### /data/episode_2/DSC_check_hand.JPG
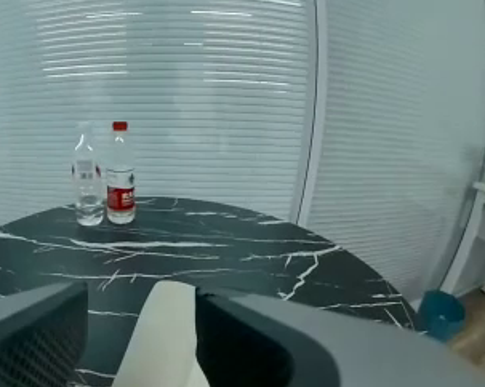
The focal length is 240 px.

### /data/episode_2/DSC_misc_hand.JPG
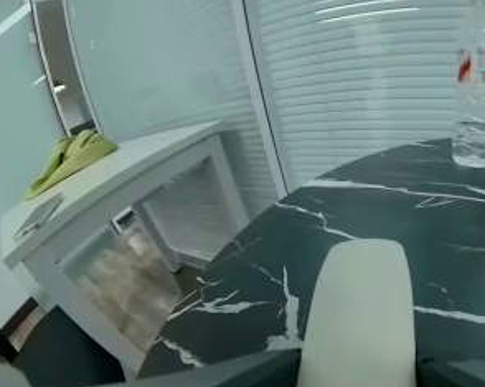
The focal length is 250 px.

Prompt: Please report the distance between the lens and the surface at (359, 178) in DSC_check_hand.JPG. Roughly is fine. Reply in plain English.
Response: From where the picture was taken, the surface at (359, 178) in DSC_check_hand.JPG is about 84cm away.

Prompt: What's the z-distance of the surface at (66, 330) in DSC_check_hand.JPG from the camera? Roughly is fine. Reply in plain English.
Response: The distance between the lens and the surface at (66, 330) in DSC_check_hand.JPG is 7cm.

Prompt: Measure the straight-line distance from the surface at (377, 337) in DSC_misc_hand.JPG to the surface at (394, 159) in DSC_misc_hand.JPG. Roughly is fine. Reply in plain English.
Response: distance from the surface at (377, 337) in DSC_misc_hand.JPG to the surface at (394, 159) in DSC_misc_hand.JPG is roughly 29cm

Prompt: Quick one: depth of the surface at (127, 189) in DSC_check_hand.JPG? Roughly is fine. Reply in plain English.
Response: The surface at (127, 189) in DSC_check_hand.JPG is at a depth of 46cm.

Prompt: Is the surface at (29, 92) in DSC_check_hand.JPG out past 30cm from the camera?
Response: Yes

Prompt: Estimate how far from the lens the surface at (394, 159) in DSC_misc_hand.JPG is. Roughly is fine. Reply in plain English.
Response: The camera sees the surface at (394, 159) in DSC_misc_hand.JPG at a depth of 30cm.

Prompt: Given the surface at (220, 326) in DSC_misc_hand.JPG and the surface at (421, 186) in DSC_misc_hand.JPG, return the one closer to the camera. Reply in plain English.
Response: Of the surface at (421, 186) in DSC_misc_hand.JPG and the surface at (220, 326) in DSC_misc_hand.JPG, the one nearer the lens is the surface at (220, 326) in DSC_misc_hand.JPG.

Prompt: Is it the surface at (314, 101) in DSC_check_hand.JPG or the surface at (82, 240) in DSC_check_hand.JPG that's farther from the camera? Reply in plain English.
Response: Between the surface at (314, 101) in DSC_check_hand.JPG and the surface at (82, 240) in DSC_check_hand.JPG, the more distant from the lens is the surface at (314, 101) in DSC_check_hand.JPG.

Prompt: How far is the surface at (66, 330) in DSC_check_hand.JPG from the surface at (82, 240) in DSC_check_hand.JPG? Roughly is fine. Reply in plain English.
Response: As the crow flies, the surface at (66, 330) in DSC_check_hand.JPG to the surface at (82, 240) in DSC_check_hand.JPG is 39cm.

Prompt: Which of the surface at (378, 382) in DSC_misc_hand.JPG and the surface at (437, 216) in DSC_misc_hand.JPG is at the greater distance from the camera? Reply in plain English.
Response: Ranking the surface at (378, 382) in DSC_misc_hand.JPG and the surface at (437, 216) in DSC_misc_hand.JPG by depth, the farther comes out as the surface at (437, 216) in DSC_misc_hand.JPG.

